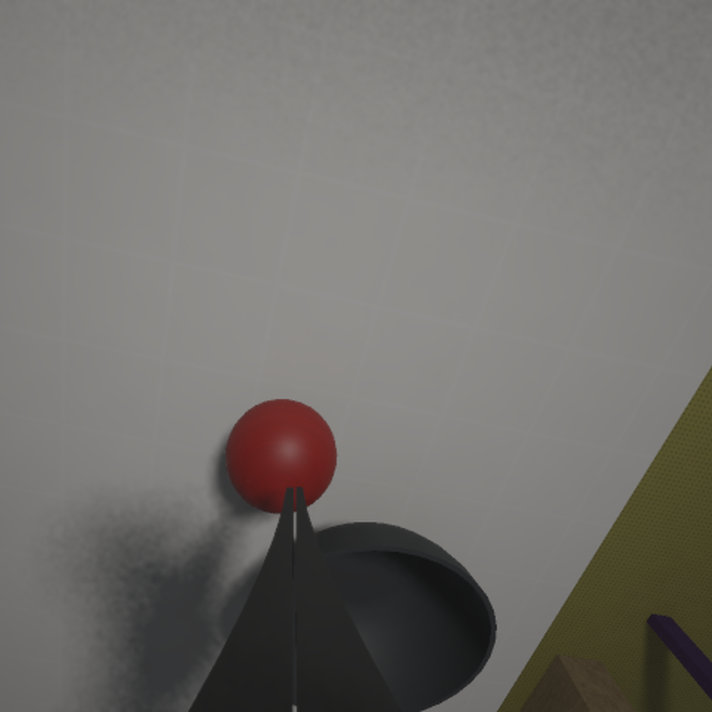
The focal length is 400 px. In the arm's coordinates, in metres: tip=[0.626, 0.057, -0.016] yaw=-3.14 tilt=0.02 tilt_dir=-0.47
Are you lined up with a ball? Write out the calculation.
Ball: pixel (281, 454)
Where the gripper would land: (296, 435)
Gap right in the image ≈ -0.007 m
Gap up in the image ≈ -0.006 m
Image right, in the arm's axes = (cos(yaw), sin(yaw)) = (cos(-3.14), sin(-3.14)) = (-1.000, -0.002)
Image up, in the arm's axes = (-sin(yaw), cos(yaw)) = (0.002, -1.000)
Move = gap right * image right + gap up * image up = -0.007 * (-1.000, -0.002) + (-0.006) * (0.002, -1.000) = (0.007, 0.006) m
Goal = tip + move = (0.626, 0.057) + (0.007, 0.006) = (0.633, 0.063) m
Length of the move = sqrt(0.007^2 + 0.006^2) = 0.009 m
Lined up (within 0.02 m)? 0.009 < 0.02, so yes
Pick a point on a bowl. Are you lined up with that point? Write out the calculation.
Bowl: pixel (408, 610)
Where the gripper would land: (296, 435)
Gap right in the image ≈ 0.075 m
Gap up in the image ≈ -0.156 m
Image right, in the arm's axes = (cos(yaw), sin(yaw)) = (cos(-3.14), sin(-3.14)) = (-1.000, -0.002)
Image up, in the arm's axes = (-sin(yaw), cos(yaw)) = (0.002, -1.000)
Move = gap right * image right + gap up * image up = 0.075 * (-1.000, -0.002) + (-0.156) * (0.002, -1.000) = (-0.075, 0.156) m
Goal = tip + move = (0.626, 0.057) + (-0.075, 0.156) = (0.551, 0.213) m
Length of the move = sqrt((-0.075)^2 + 0.156^2) = 0.173 m
Lined up (within 0.02 m)? 0.173 >= 0.02, so no
